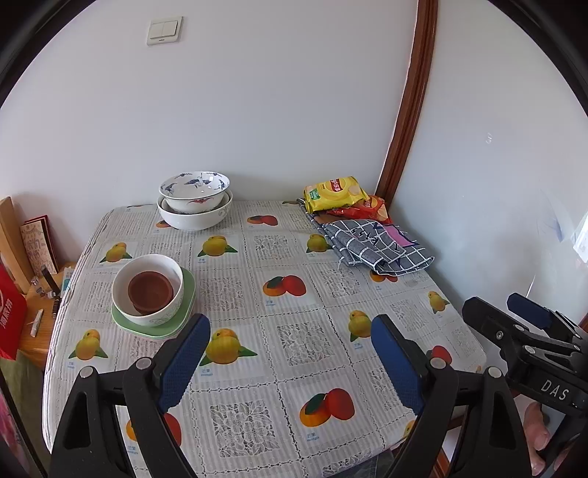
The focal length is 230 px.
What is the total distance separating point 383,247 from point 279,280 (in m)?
0.297

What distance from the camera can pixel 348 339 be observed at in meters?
0.365

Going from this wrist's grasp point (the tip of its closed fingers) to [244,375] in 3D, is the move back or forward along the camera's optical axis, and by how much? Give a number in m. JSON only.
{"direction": "forward", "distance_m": 0.157}

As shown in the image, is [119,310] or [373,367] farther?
[373,367]

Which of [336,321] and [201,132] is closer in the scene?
[336,321]

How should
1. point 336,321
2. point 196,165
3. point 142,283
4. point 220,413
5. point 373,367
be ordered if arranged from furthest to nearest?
point 196,165 > point 336,321 > point 373,367 > point 142,283 > point 220,413

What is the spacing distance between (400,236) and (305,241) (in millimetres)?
280

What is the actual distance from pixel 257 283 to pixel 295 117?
49.0 cm

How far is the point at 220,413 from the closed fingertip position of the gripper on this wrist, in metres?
0.225

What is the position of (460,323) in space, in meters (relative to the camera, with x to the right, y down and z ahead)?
(0.418, 0.165, 0.423)

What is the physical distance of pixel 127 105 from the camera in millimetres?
385

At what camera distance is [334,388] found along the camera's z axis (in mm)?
292

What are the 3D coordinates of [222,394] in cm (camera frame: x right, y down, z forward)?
(-9.3, 19.0, 25.9)

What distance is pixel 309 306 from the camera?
413mm

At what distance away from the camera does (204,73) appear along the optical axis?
1.367 ft

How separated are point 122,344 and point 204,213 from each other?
0.315 meters

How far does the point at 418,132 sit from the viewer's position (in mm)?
630

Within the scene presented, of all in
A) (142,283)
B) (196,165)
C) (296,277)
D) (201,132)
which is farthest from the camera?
(196,165)

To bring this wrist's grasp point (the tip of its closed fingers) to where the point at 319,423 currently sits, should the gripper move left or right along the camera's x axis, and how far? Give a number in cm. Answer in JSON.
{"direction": "right", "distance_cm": 4.1}

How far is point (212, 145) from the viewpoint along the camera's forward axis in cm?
55.6

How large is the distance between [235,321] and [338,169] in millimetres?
615

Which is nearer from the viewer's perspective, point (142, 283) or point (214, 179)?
point (142, 283)

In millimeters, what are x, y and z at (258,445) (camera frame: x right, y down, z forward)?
(-41, 243, 211)

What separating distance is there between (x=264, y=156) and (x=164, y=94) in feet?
1.177

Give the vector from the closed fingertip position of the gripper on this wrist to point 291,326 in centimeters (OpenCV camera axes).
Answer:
(0.2, 8.5, 24.1)

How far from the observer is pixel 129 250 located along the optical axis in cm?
42.2

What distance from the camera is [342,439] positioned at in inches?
9.04
